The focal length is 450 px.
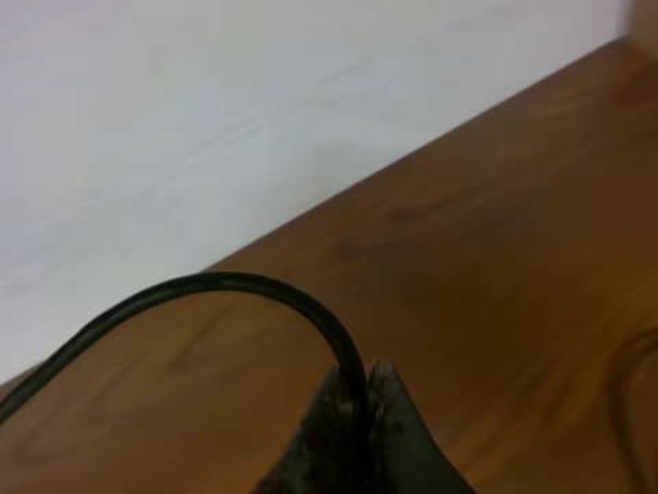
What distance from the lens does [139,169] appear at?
443 mm

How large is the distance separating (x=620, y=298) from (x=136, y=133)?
0.47 meters

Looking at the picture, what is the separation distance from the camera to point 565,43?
552mm

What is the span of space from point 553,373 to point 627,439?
70 mm

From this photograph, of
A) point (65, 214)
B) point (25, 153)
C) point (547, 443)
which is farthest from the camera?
point (65, 214)

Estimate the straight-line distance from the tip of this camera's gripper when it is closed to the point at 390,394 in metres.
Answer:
0.02

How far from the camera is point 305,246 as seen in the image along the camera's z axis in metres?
0.55

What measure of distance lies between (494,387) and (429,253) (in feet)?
0.52

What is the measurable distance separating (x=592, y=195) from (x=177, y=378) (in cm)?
49.5

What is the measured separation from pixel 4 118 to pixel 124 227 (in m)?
0.15

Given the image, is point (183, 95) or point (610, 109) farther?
point (610, 109)

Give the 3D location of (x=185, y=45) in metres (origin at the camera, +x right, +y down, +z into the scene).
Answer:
(-0.123, -0.173, 0.385)

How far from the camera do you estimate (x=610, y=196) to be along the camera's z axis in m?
0.46

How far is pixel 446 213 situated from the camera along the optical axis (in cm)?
51.1

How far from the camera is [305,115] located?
47.4cm

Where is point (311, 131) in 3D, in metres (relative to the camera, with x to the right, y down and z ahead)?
(-0.018, -0.128, 0.491)

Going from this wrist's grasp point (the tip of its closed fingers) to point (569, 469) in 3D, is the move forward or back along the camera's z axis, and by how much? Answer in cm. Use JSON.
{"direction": "forward", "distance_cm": 24.5}

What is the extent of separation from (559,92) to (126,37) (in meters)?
0.51

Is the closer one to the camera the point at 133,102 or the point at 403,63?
the point at 133,102

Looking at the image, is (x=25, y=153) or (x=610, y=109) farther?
(x=610, y=109)

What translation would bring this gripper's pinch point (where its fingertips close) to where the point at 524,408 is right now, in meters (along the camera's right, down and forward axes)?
(0.165, 0.104, 0.280)

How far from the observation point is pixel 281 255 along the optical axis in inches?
21.52

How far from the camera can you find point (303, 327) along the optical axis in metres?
0.48

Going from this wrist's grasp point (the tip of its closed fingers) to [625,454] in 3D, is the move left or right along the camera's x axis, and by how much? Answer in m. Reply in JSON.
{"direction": "right", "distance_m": 0.227}

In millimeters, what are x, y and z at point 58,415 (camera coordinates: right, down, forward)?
(-306, 190, 513)

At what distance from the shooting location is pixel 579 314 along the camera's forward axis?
40.3 cm

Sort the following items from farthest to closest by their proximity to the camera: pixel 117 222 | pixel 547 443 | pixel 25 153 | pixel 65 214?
1. pixel 117 222
2. pixel 65 214
3. pixel 25 153
4. pixel 547 443
